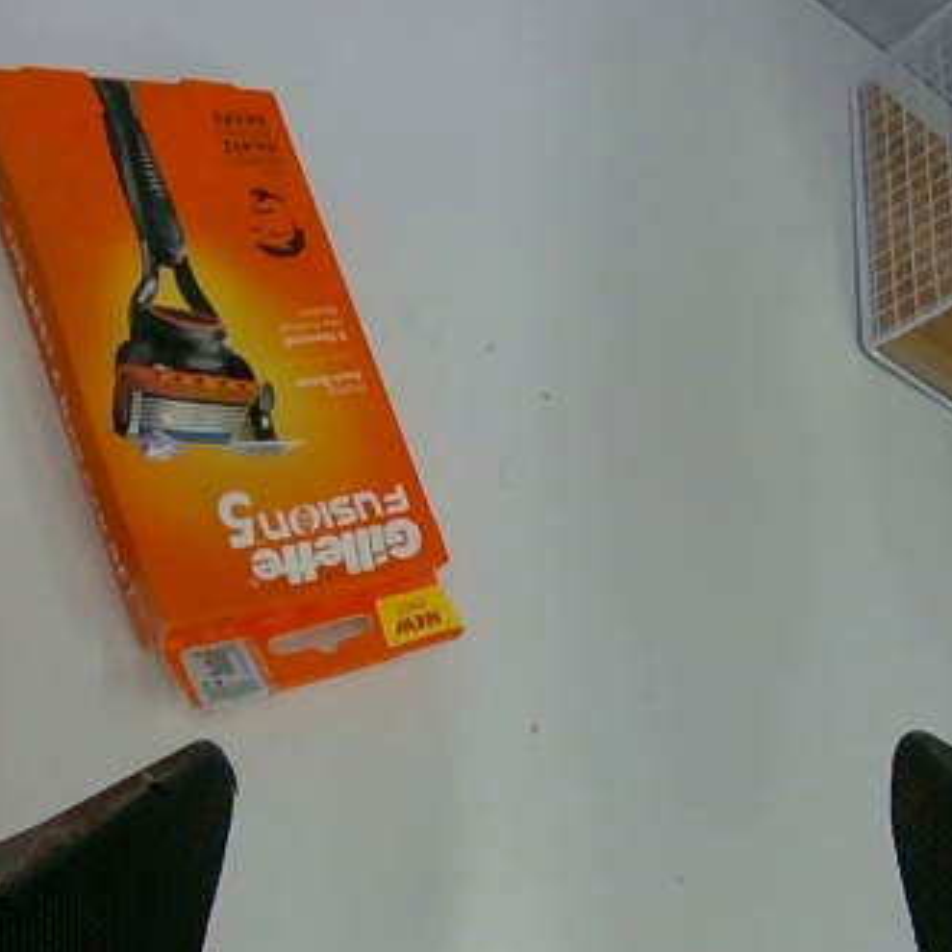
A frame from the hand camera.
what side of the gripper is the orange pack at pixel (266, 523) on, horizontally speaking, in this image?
left

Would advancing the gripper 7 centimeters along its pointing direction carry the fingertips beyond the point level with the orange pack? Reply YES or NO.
NO

